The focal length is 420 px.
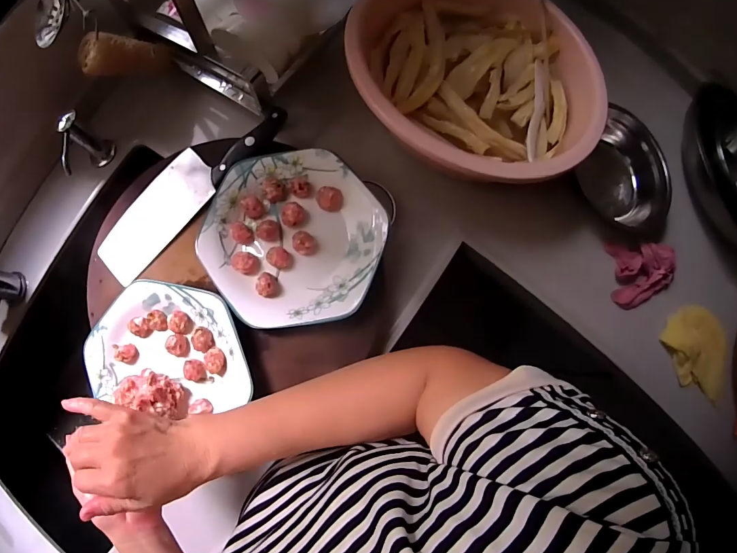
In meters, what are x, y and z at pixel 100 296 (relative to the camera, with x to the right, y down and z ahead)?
(-0.334, 0.027, 0.449)

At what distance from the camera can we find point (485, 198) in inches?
21.02

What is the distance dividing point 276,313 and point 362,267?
10.6 centimetres

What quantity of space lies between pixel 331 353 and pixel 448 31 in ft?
1.52

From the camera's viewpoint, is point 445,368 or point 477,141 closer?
point 445,368

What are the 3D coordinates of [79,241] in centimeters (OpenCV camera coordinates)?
(-43.4, -5.5, 52.4)

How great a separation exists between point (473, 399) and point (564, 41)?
49.7 centimetres

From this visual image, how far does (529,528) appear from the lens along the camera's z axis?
15.5cm

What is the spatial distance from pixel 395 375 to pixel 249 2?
0.50m

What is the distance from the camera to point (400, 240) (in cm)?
55.3

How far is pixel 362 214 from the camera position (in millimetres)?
469

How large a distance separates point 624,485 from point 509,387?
0.12 meters

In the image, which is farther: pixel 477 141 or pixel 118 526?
pixel 477 141

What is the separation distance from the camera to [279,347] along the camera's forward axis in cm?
45.5

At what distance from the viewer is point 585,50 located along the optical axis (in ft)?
1.44

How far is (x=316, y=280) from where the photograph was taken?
46.3 cm

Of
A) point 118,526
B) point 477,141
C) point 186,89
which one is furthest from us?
point 186,89

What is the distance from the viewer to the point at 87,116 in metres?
0.49

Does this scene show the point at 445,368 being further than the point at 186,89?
No

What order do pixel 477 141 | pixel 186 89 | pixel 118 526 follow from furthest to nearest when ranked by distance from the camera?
1. pixel 186 89
2. pixel 477 141
3. pixel 118 526

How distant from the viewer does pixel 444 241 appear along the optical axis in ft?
1.75

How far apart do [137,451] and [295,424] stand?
12.4 cm

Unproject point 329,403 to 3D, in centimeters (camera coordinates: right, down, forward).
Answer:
(-2.9, 10.0, 32.0)
